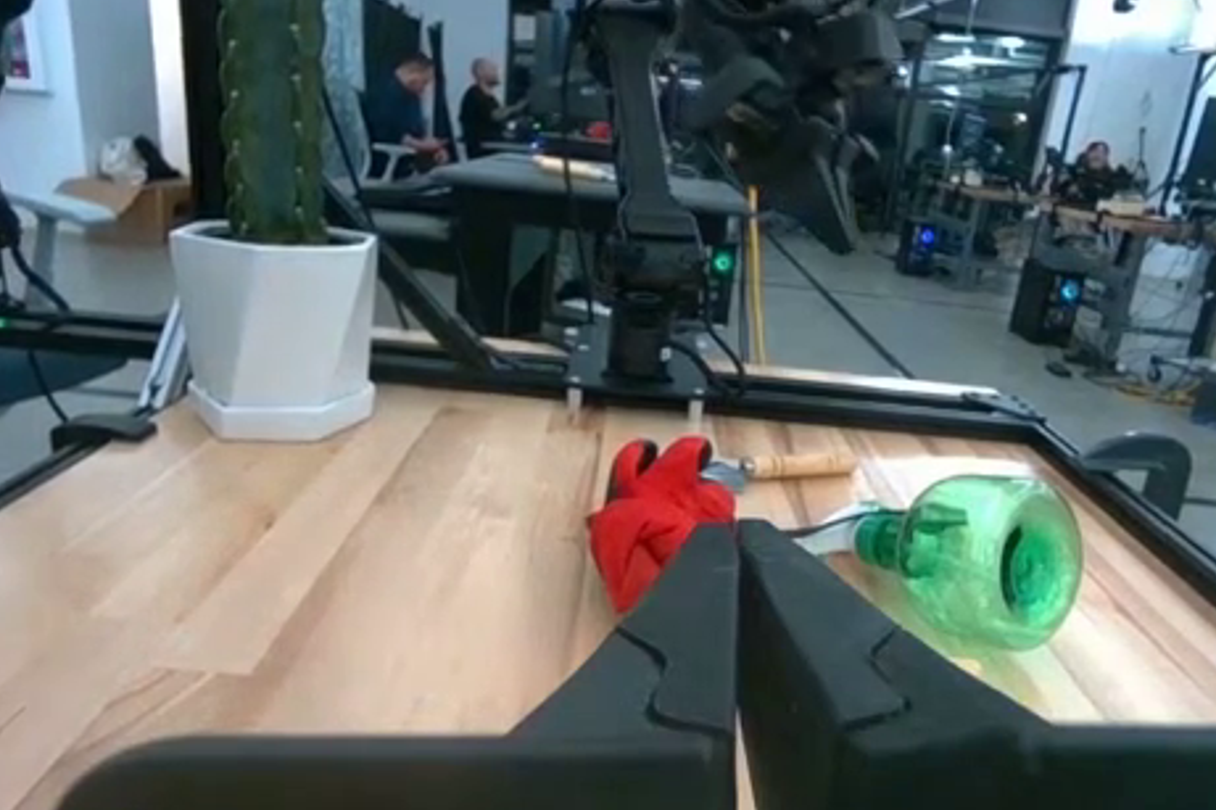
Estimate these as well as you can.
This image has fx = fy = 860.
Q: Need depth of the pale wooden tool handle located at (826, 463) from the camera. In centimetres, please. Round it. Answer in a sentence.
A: Looking through the camera, the pale wooden tool handle located at (826, 463) is about 66 cm away.
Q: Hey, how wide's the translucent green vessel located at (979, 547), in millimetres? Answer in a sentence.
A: The span of the translucent green vessel located at (979, 547) from edge to edge is 90 mm.
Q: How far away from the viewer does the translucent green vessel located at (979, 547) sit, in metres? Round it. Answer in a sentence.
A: From the viewpoint of this photo, the translucent green vessel located at (979, 547) is 0.42 m away.
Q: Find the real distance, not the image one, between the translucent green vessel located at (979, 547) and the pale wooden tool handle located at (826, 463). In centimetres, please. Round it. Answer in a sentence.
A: The translucent green vessel located at (979, 547) and the pale wooden tool handle located at (826, 463) sit about 25 cm from each other.
